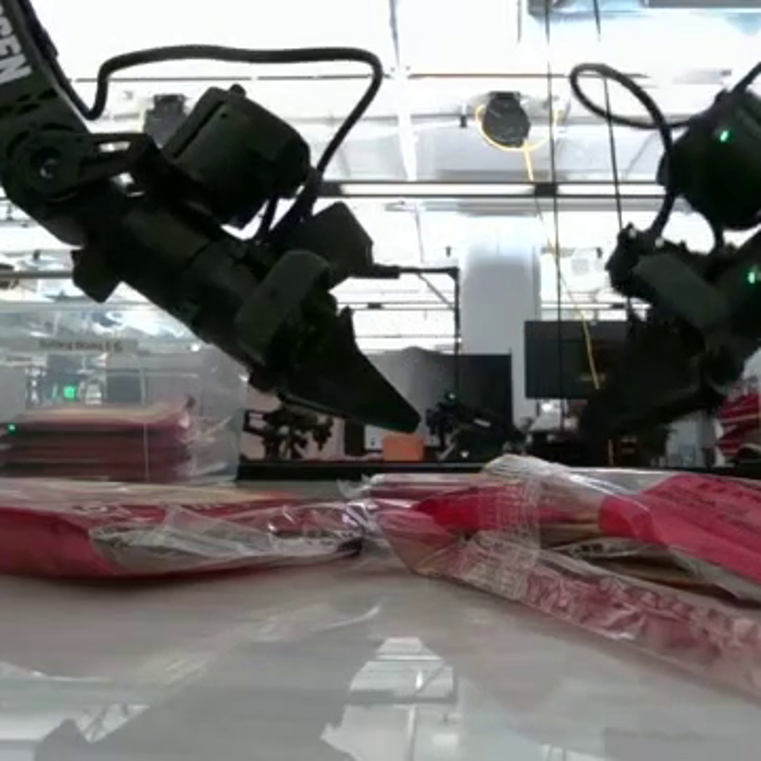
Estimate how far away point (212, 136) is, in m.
0.40
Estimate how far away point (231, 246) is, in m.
0.40
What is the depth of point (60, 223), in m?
0.39
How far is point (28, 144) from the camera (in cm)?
37.7
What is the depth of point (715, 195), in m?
0.43
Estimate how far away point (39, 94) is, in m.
0.40
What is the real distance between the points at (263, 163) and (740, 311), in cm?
29.7
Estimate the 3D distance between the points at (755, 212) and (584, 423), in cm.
16.9
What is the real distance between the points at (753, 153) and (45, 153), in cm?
40.9
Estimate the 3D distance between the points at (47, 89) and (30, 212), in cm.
7.5
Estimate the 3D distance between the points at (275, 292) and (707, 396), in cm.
33.9
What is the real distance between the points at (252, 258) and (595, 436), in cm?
24.6
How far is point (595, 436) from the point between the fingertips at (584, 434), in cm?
1.6
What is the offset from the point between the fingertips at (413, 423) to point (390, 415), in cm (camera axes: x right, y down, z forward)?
-1.3, -0.6, -1.0
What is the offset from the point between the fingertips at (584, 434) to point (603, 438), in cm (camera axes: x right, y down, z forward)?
1.5, 0.4, 1.0
